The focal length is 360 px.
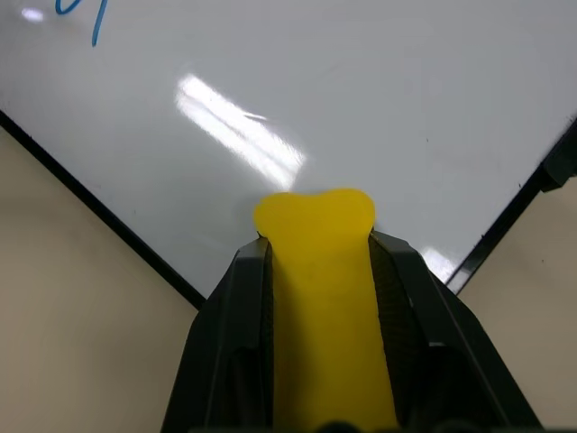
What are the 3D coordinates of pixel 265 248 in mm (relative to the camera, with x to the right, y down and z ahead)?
(-5, 8, 88)

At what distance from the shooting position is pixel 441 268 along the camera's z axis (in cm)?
10.8

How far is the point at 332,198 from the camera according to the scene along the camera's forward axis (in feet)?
0.34

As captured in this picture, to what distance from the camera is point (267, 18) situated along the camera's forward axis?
0.438 ft

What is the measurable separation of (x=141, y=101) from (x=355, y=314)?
0.11 meters

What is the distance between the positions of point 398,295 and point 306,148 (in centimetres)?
6.6

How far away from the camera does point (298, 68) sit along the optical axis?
128 mm

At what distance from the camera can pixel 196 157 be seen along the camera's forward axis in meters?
0.13

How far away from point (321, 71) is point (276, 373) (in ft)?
0.33

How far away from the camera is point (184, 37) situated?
13.8 cm

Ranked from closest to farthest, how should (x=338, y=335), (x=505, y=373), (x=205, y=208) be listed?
(x=505, y=373)
(x=338, y=335)
(x=205, y=208)

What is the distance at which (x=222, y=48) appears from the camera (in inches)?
5.29

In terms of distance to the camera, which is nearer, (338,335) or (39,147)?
(338,335)

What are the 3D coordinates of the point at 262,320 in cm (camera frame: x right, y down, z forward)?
(-0.4, 2.0, 6.7)

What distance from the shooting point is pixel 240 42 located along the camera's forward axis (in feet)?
0.44

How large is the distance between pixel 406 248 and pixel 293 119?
0.211ft

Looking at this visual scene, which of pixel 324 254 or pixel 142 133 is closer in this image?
pixel 324 254

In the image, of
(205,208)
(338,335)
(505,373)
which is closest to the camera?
(505,373)

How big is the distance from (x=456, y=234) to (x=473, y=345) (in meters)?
0.05

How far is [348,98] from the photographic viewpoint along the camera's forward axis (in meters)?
0.12

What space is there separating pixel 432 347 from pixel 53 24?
0.18 m

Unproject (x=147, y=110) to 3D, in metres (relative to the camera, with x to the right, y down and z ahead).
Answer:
(-0.052, -0.040, 0.135)

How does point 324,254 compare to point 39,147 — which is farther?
point 39,147
